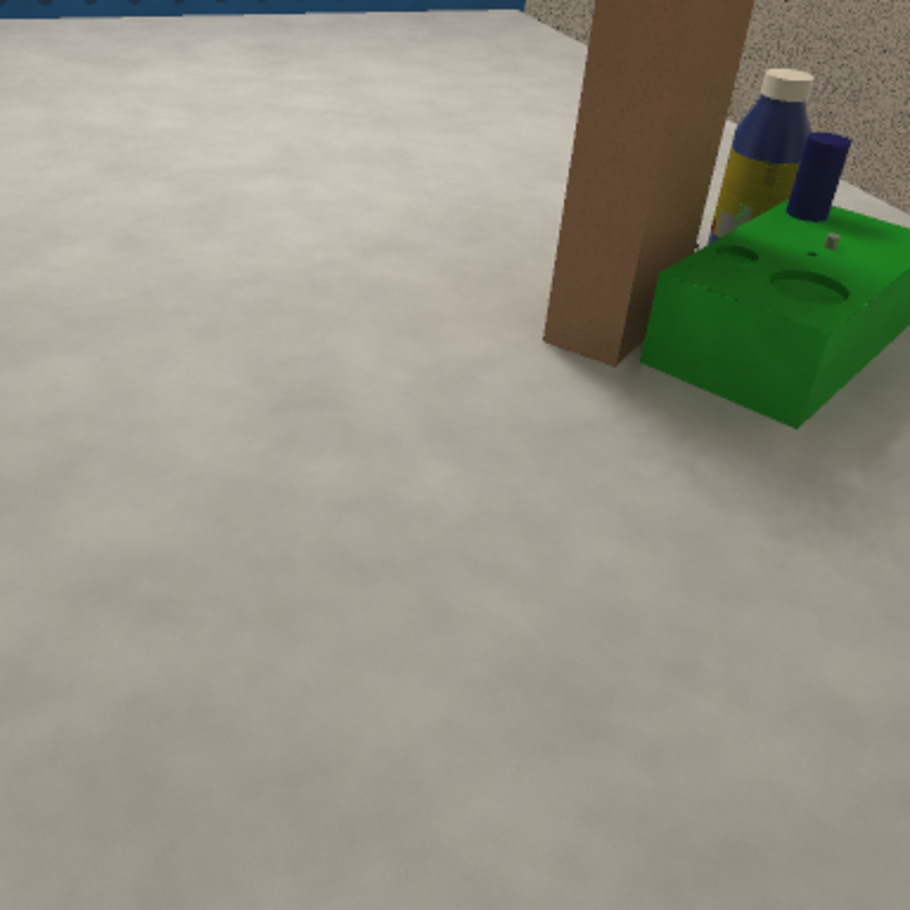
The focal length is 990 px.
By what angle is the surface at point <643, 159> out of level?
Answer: roughly 89°
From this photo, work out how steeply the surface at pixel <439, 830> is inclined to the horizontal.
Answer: roughly 0°
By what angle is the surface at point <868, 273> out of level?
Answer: roughly 0°
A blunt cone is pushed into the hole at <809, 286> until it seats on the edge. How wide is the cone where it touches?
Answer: roughly 4.2 cm
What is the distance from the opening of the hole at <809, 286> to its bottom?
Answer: roughly 0.6 cm
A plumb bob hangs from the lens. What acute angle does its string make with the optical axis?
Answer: roughly 55°
